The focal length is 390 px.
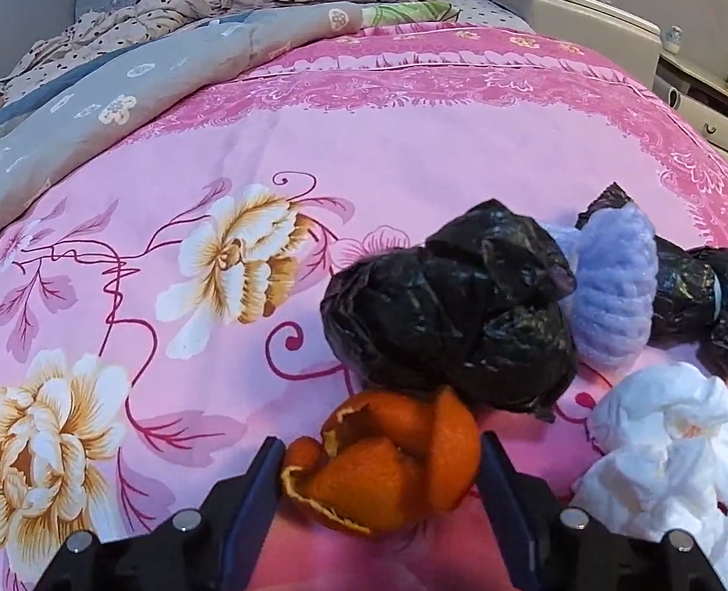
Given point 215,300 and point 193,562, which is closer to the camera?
point 193,562

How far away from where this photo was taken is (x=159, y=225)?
21.6cm

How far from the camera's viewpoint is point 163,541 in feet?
0.200

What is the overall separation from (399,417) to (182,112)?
0.388 meters

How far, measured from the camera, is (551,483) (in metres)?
0.113

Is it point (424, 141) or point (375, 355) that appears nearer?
point (375, 355)

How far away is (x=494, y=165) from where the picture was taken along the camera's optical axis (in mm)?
238

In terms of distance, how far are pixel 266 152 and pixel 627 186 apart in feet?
0.831

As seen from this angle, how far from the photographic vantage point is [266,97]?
1.103 feet

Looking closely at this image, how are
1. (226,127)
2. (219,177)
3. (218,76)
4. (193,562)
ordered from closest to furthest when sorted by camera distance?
1. (193,562)
2. (219,177)
3. (226,127)
4. (218,76)

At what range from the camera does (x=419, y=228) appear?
0.200 metres

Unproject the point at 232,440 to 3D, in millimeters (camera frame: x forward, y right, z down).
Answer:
(129, -48, 51)

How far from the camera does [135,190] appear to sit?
24.7 centimetres

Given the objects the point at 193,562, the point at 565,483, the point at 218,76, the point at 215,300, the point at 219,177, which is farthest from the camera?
the point at 218,76

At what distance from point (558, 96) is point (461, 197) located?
0.733 ft

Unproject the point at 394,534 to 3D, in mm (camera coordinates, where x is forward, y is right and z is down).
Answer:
(104, 9, 74)

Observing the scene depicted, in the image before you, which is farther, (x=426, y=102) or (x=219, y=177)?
(x=426, y=102)

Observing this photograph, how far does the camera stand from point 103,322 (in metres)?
0.169

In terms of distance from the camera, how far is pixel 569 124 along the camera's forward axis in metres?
0.277

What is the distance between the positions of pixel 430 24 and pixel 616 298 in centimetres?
60.6

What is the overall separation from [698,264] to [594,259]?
0.079 metres

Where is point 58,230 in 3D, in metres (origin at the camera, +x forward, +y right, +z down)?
(0.226, -0.231, -0.059)

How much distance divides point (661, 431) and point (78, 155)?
1.497ft
